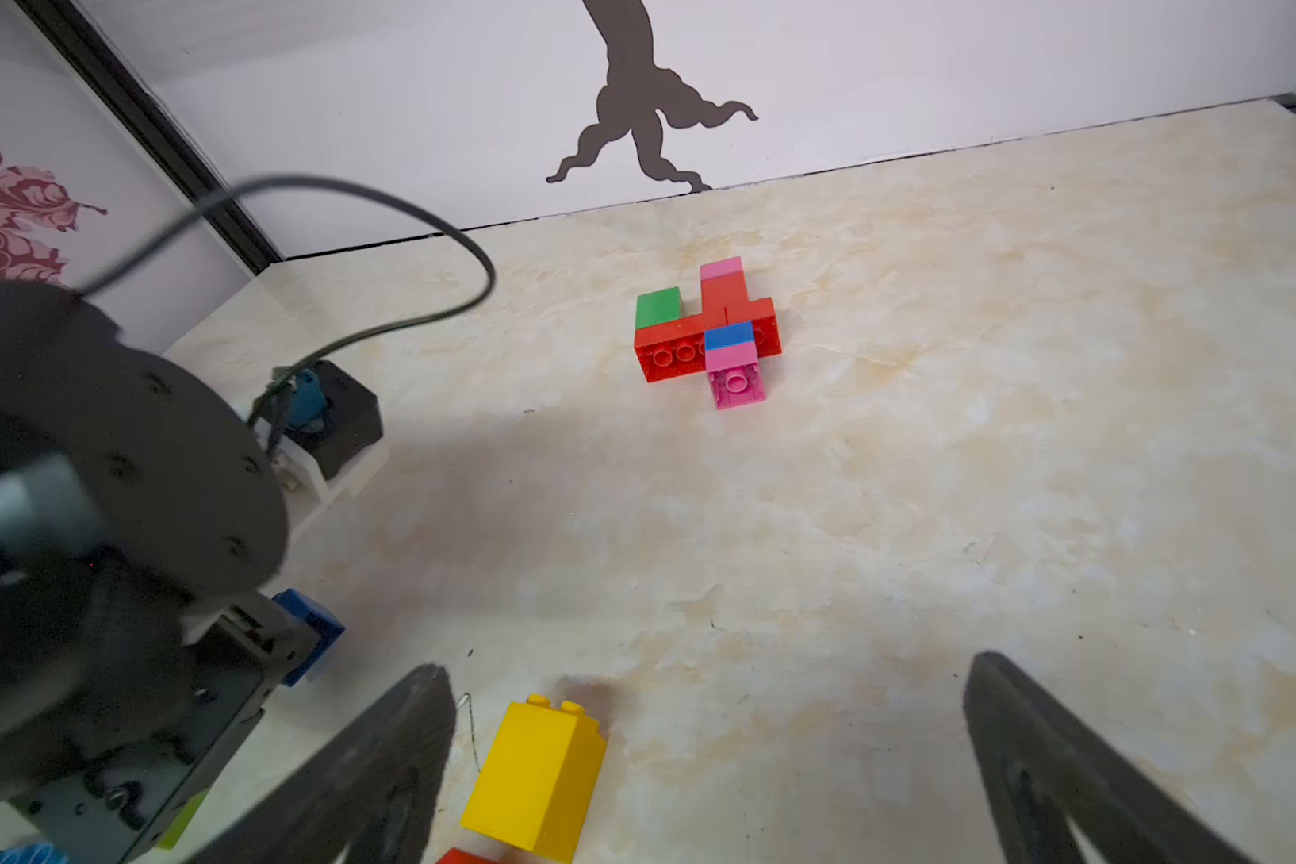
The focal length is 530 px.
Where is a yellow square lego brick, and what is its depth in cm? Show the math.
Pixel: (535, 784)
Opposite edges: (488, 754), (592, 792)
Size in pixels = √((592 - 488)² + (792 - 754)²) = 111 px
True size ≈ 4.2 cm
Distance from the camera = focal length × true size / size in pixels = 530 × 4.2 / 111 = 20.1 cm
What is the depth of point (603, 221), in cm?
57.4
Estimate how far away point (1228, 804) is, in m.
0.17
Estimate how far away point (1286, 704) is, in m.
0.18
